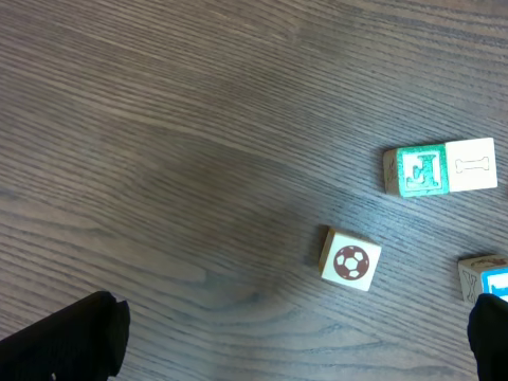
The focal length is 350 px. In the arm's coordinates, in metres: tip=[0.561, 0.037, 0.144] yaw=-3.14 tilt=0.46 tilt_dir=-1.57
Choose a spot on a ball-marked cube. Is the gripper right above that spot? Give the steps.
Ball-marked cube: pixel (349, 258)
Spot straight below the gripper: (283, 239)
Gap right in the image: about 0.041 m
Gap up in the image: about -0.007 m
Image right, in the arm's axes = (cos(yaw), sin(yaw)) = (cos(-3.14), sin(-3.14)) = (-1.000, -0.002)
Image up, in the arm's axes = (-sin(yaw), cos(yaw)) = (0.002, -1.000)
Move = gap right * image right + gap up * image up = 0.041 * (-1.000, -0.002) + (-0.007) * (0.002, -1.000) = (-0.041, 0.007) m
New position = tip + move = (0.561, 0.037) + (-0.041, 0.007) = (0.520, 0.044) m
Length of the move = sqrt((-0.041)^2 + 0.007^2) = 0.042 m
Lined up (within 0.02 m)? 0.042 >= 0.02, so no
